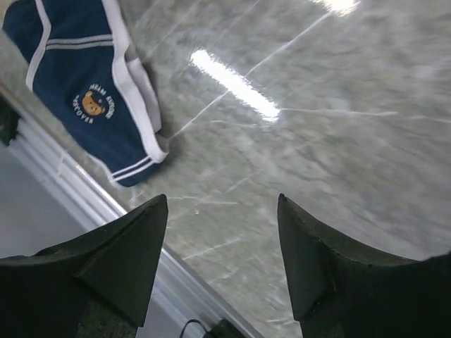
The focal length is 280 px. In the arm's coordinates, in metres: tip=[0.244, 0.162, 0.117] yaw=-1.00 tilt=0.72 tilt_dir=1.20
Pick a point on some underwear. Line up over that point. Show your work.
Underwear: pixel (87, 73)
Spot straight below the gripper: (282, 155)
Offset right in the image ~ -0.195 m
Offset up in the image ~ 0.070 m
Image right, in the arm's axes = (cos(yaw), sin(yaw)) = (cos(-1.00), sin(-1.00)) = (0.540, -0.841)
Image up, in the arm's axes = (-sin(yaw), cos(yaw)) = (0.841, 0.540)
Move = offset right * image right + offset up * image up = -0.195 * (0.540, -0.841) + 0.070 * (0.841, 0.540) = (-0.046, 0.202) m
New position = tip + move = (0.244, 0.162) + (-0.046, 0.202) = (0.198, 0.364) m
Length of the move = sqrt((-0.046)**2 + 0.202**2) = 0.207 m
Lined up before the move (within 0.02 m)? 0.207 >= 0.02, so no
